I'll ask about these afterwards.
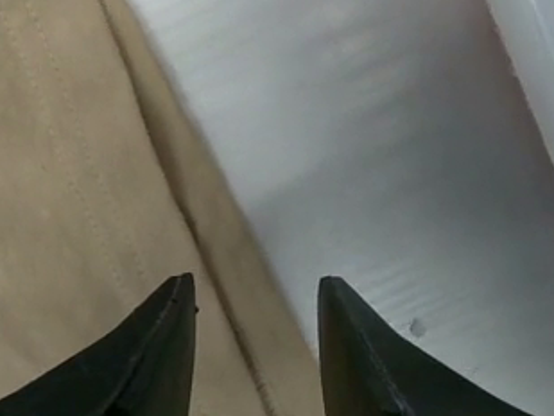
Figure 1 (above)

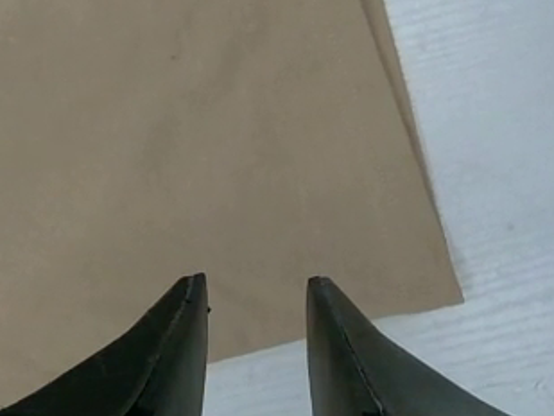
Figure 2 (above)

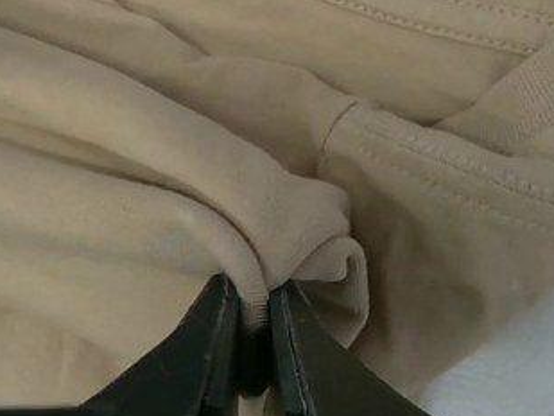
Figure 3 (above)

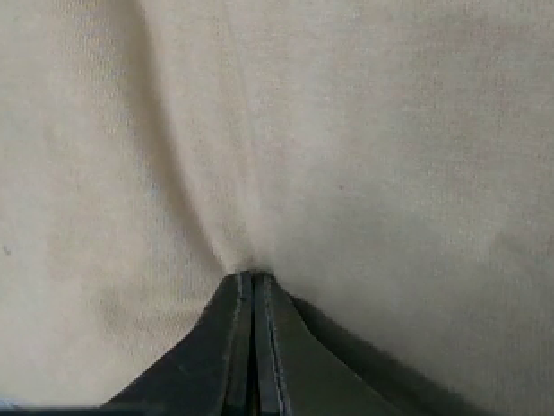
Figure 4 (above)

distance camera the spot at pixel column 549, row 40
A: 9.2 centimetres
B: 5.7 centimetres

A: 9.2 centimetres

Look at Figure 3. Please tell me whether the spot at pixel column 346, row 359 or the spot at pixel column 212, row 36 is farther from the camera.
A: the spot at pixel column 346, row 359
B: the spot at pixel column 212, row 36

B: the spot at pixel column 212, row 36

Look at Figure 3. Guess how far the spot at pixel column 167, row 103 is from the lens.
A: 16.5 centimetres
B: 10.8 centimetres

A: 16.5 centimetres

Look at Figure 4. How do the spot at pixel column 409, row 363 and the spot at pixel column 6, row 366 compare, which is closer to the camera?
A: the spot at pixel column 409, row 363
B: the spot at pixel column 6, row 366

A: the spot at pixel column 409, row 363

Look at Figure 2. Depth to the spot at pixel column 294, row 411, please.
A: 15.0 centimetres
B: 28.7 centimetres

B: 28.7 centimetres

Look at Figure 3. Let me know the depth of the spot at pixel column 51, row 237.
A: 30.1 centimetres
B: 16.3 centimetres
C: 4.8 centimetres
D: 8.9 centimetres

B: 16.3 centimetres

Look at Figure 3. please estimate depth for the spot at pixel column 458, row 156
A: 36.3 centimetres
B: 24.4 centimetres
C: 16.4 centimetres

C: 16.4 centimetres

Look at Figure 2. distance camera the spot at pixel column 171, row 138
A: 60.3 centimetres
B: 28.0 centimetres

B: 28.0 centimetres

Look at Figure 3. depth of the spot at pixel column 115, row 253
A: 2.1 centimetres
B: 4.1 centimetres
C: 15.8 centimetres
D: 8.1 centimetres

C: 15.8 centimetres

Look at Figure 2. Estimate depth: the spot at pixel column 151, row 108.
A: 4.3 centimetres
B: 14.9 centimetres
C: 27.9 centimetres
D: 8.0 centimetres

C: 27.9 centimetres

